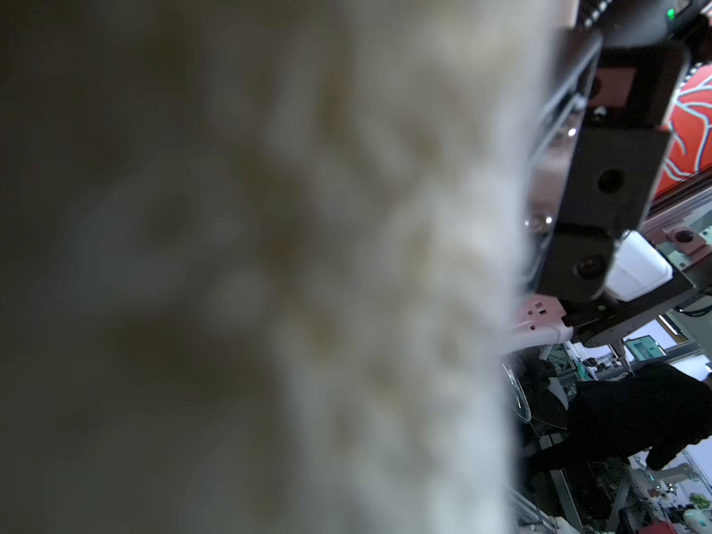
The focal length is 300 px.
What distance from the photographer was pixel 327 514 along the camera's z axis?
0.145 ft

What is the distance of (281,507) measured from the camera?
0.042 meters

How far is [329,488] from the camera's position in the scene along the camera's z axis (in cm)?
4.5

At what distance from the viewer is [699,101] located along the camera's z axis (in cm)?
42.2

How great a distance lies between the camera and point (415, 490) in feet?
0.170

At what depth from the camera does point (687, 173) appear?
1.537 ft

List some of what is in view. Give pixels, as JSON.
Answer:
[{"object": "blurred cloth", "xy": [301, 277]}]

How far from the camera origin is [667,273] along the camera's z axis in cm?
25.5
